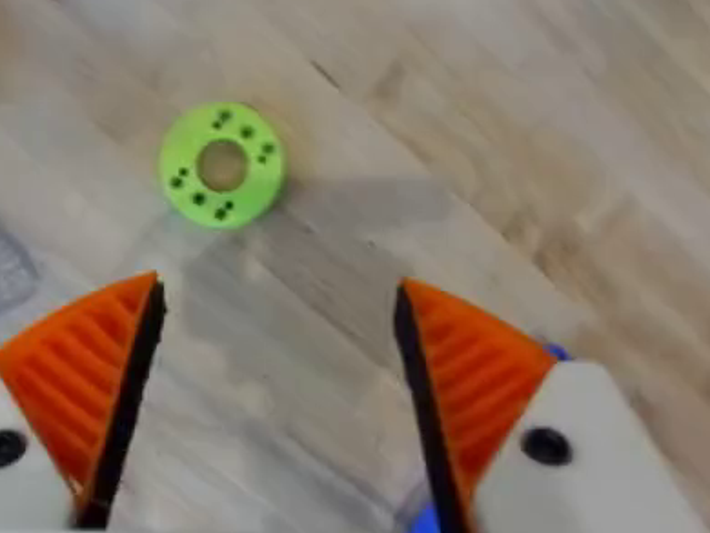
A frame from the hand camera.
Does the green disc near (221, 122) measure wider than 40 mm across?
Yes
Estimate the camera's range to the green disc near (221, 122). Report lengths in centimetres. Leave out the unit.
47.1
